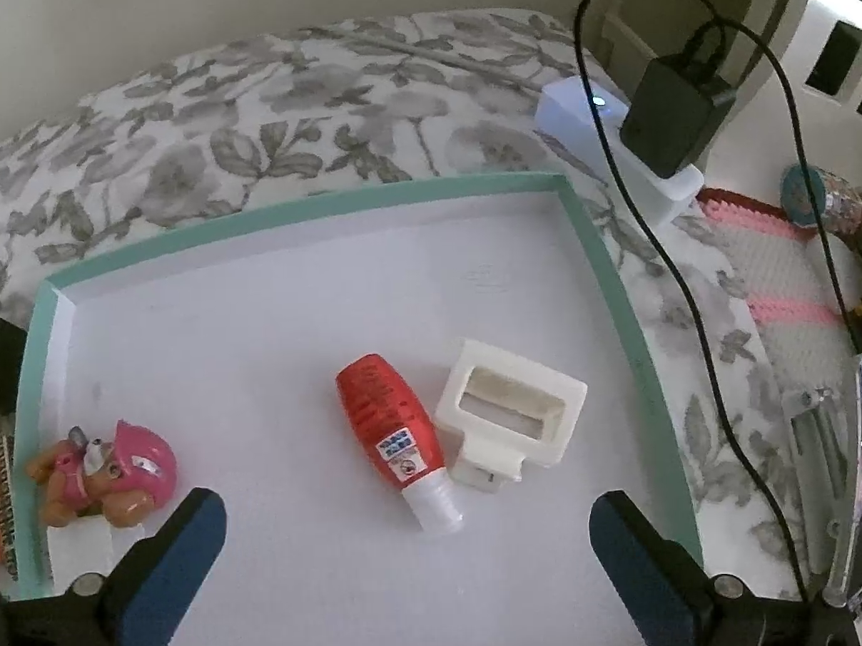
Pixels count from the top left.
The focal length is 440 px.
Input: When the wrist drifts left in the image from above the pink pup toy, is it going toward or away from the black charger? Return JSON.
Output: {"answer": "away from"}
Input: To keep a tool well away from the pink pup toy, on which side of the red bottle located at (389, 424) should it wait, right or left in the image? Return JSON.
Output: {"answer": "right"}
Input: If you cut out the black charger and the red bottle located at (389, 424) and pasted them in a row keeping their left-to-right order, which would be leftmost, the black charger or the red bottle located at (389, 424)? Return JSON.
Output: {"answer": "the red bottle"}
